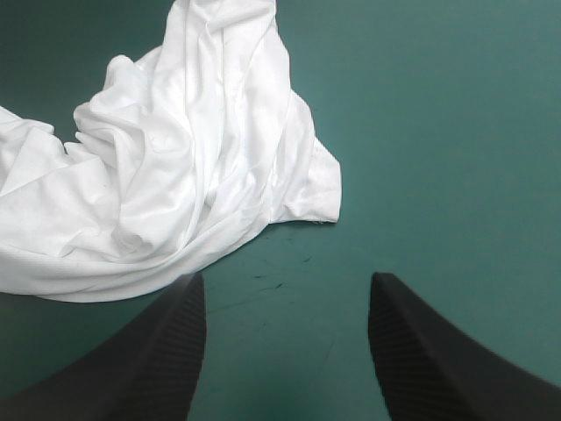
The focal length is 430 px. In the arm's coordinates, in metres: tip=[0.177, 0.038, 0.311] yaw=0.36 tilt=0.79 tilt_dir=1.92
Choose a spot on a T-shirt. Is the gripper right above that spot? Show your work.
T-shirt: pixel (167, 175)
Spot straight below the gripper: (275, 359)
Offset right in the picture: about -0.091 m
Offset up in the picture: about 0.136 m
Picture right, in the arm's axes = (cos(yaw), sin(yaw)) = (cos(0.36), sin(0.36)) = (0.936, 0.352)
Picture up, in the arm's axes = (-sin(yaw), cos(yaw)) = (-0.352, 0.936)
Move = offset right * picture right + offset up * picture up = -0.091 * (0.936, 0.352) + 0.136 * (-0.352, 0.936) = (-0.133, 0.095) m
Target = tip + move = (0.177, 0.038) + (-0.133, 0.095) = (0.044, 0.133) m
Distance to move = sqrt((-0.133)^2 + 0.095^2) = 0.163 m
Lined up (within 0.02 m)? 0.163 >= 0.02, so no
